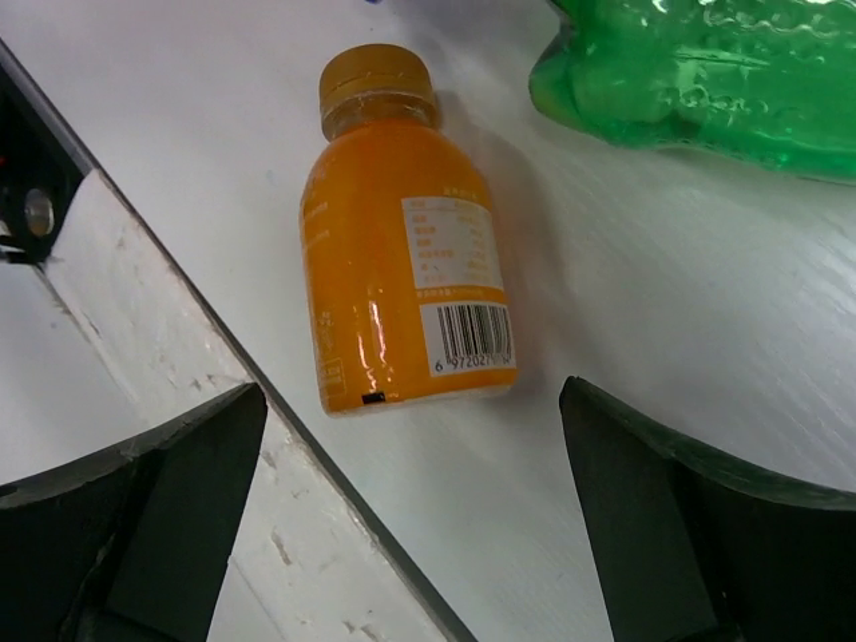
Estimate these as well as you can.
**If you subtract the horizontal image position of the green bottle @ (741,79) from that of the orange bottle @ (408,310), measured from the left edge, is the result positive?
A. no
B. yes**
A. no

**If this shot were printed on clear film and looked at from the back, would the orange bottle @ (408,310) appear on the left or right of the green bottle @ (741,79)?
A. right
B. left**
A. right

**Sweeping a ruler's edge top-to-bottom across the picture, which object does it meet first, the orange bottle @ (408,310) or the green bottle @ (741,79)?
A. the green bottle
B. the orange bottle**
A. the green bottle

